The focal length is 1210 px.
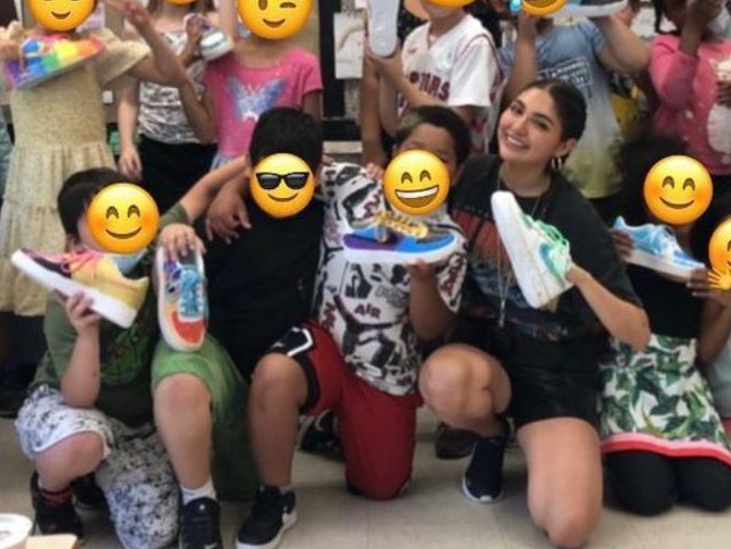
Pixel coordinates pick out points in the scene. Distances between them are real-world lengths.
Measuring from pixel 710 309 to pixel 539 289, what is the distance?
59 cm

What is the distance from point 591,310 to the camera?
248cm

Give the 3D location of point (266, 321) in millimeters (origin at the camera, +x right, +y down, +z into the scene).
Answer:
(-213, 100, 2632)

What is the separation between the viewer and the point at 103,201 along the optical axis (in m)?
2.23

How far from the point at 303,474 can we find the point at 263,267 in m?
0.55

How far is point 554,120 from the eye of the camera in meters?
2.38

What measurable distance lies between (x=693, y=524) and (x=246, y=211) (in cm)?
114

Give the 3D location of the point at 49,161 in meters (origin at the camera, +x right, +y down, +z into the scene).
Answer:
(-0.71, -0.26, 2.75)

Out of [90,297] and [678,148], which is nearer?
[90,297]

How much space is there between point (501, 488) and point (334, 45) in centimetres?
144

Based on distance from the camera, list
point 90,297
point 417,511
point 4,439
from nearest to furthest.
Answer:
point 90,297 → point 417,511 → point 4,439

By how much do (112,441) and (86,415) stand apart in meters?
0.08

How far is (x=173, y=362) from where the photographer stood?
2420 mm

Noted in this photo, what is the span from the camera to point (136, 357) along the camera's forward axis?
248 cm

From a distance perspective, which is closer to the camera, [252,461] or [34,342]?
[252,461]

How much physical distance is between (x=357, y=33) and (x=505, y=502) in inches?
58.1

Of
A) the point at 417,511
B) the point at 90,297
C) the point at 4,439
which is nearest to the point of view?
the point at 90,297

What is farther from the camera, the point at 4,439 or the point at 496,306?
the point at 4,439

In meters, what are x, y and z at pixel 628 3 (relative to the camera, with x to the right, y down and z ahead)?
(0.67, -0.69, 3.03)

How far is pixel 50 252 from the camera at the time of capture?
108 inches

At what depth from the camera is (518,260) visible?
7.38 feet

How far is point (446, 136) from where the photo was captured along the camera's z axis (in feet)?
7.99

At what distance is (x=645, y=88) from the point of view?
9.38 ft
